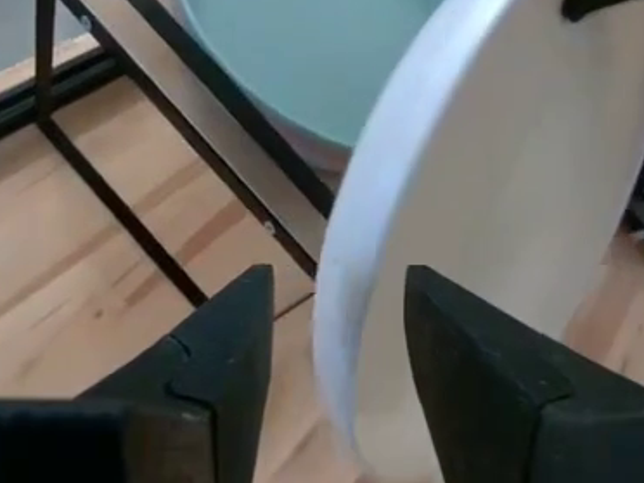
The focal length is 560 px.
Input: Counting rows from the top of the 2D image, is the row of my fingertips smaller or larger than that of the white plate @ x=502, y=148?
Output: Larger.
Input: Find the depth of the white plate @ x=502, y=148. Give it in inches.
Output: 8.3 inches.
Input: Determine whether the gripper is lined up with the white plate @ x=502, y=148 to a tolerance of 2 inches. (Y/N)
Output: N.
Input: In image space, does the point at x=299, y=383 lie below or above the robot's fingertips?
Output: Below.
